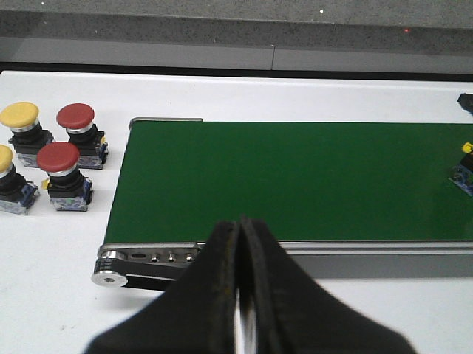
<question>If you push the yellow button at (20, 114) sideways from its right side, as seen from the camera, does it move toward the gripper or away from the gripper?</question>
<answer>away from the gripper</answer>
<question>If the camera rolled a half turn around its lens axis, which side of the image would the yellow button at (20, 114) be on, left or right?</question>
<answer>right</answer>
<question>One statement says the red button at (76, 116) is right of the image centre; another says it is left. Which should be rejected, the first or the second?</question>
<answer>the first</answer>
